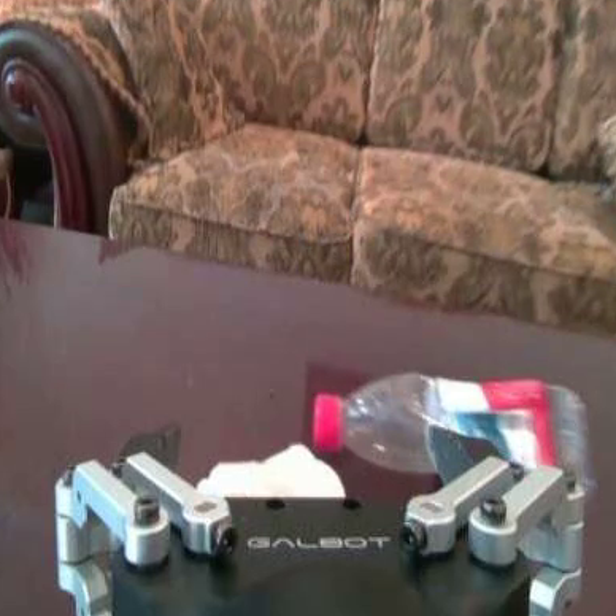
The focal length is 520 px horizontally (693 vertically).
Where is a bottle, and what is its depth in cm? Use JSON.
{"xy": [381, 421], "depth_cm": 43.4}
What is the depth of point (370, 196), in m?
1.19
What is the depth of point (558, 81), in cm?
154.3
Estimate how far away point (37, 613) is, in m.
0.33
